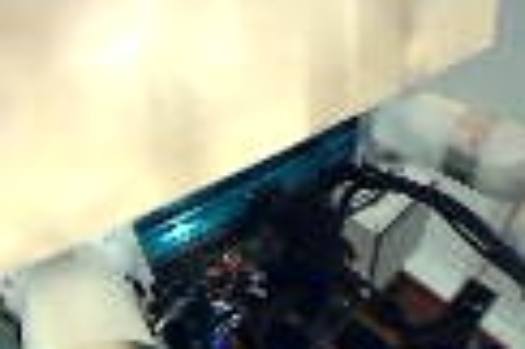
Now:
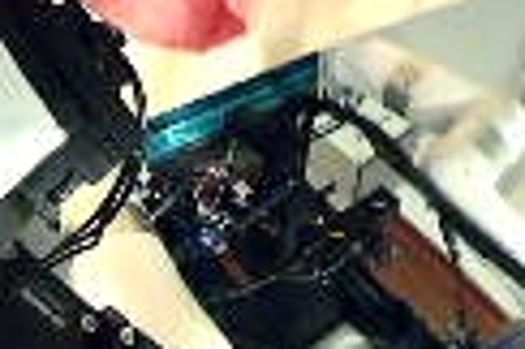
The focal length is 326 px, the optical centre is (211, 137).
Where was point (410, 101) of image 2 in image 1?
[479, 164]
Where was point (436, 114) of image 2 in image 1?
[511, 177]
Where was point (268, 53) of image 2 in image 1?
[306, 119]
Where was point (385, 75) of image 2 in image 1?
[444, 135]
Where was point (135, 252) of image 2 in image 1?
out of view
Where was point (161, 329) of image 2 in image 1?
out of view
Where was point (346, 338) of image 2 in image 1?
out of view
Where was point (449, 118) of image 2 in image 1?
out of view
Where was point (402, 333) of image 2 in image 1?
out of view
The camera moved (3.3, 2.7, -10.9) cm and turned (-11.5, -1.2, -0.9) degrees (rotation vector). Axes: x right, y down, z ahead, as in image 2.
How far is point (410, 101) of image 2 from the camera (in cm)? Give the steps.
Match in image 1: (479, 164)
Lens distortion: too large to triangulate
Depth by eye ≈ 40.7 cm
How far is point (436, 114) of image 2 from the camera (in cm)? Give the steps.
Match in image 1: (511, 177)
Lens distortion: too large to triangulate
Depth by eye ≈ 38.2 cm
